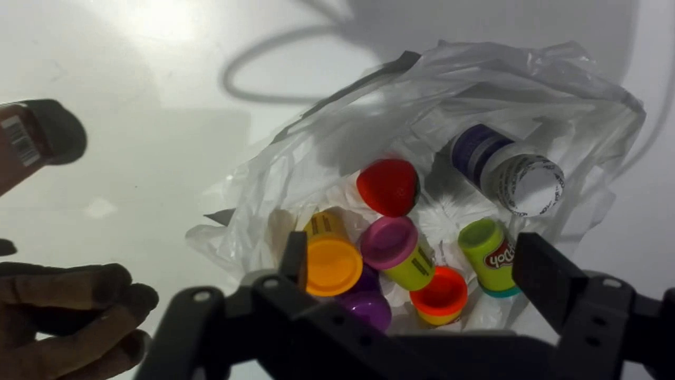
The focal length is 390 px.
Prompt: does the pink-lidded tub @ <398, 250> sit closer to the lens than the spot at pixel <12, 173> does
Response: no

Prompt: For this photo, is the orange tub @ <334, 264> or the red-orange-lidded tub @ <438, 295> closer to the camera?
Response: the orange tub

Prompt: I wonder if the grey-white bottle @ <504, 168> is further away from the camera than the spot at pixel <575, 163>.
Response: no

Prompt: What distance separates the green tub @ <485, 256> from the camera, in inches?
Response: 12.9 in

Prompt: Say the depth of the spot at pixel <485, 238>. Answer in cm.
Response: 32.8 cm

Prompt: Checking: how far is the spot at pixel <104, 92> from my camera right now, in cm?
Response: 26.5 cm

